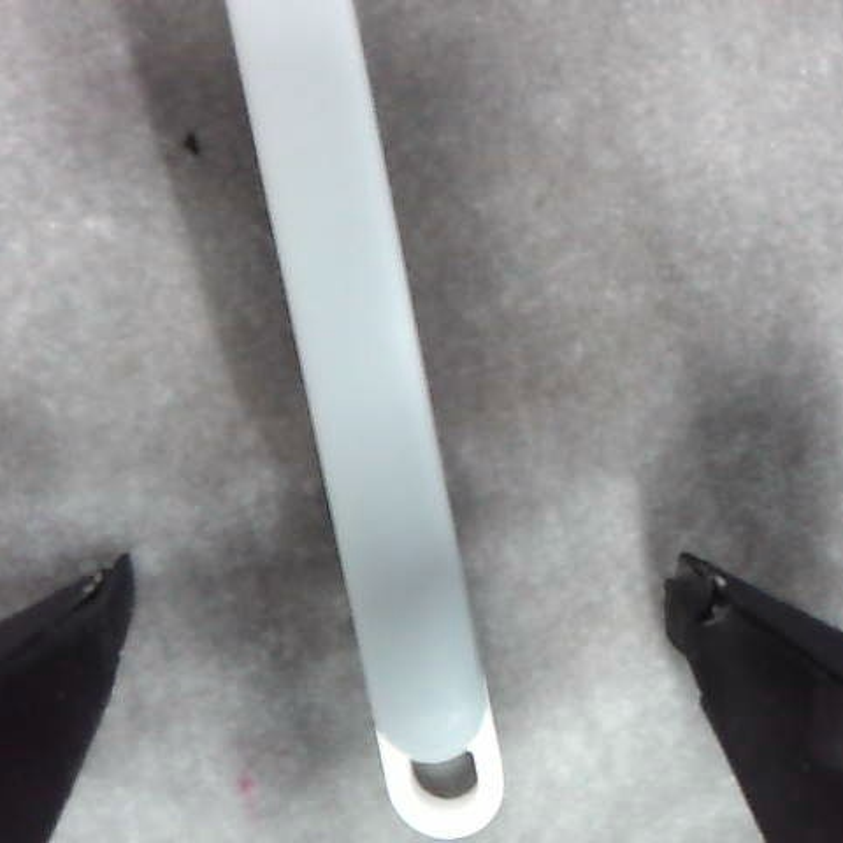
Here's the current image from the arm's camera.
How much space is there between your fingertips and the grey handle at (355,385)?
3.5 cm
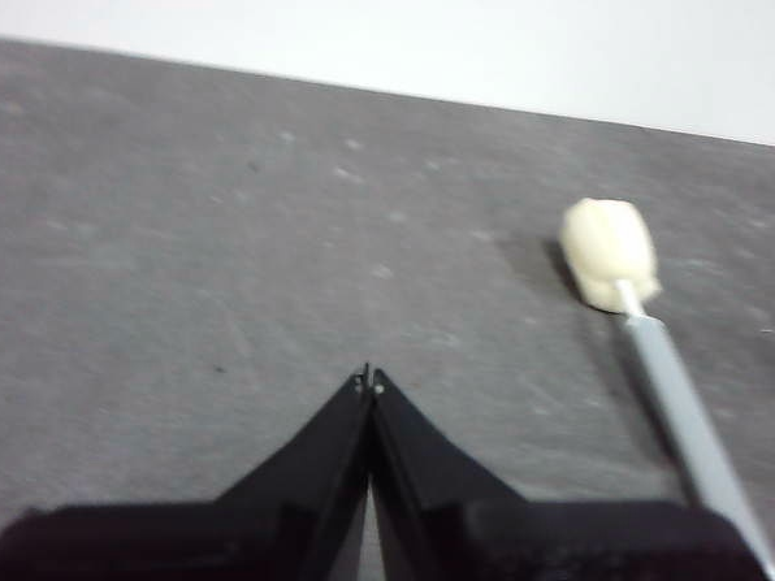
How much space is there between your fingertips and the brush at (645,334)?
27.3 cm
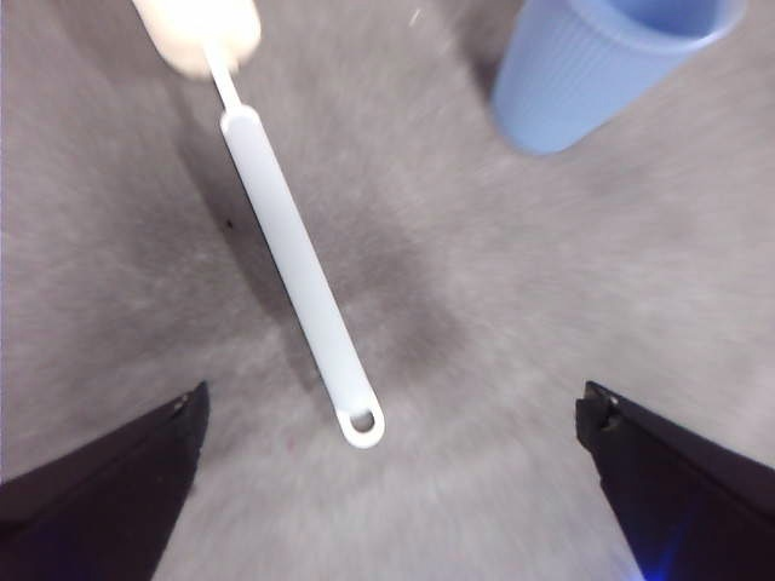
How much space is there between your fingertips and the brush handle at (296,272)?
13.0 cm
